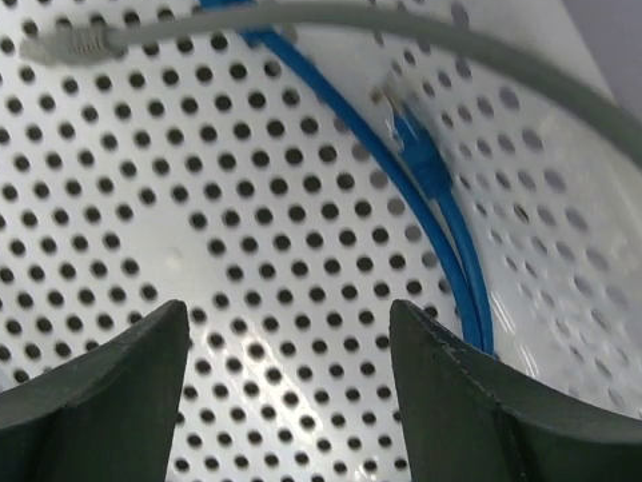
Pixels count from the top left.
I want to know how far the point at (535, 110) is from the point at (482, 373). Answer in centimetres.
Close to 6.3 cm.
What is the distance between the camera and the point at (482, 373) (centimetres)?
9.4 cm from the camera.
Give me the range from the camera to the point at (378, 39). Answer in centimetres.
17.0 cm, roughly.
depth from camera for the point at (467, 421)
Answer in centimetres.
Looks like 8.4 cm.
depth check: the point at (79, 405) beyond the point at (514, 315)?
no
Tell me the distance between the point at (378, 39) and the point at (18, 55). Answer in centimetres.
12.8 cm or so.
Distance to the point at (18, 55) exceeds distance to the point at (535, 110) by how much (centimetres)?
It's 6.2 cm farther away.
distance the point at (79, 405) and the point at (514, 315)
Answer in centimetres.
Roughly 16.3 cm in a straight line.
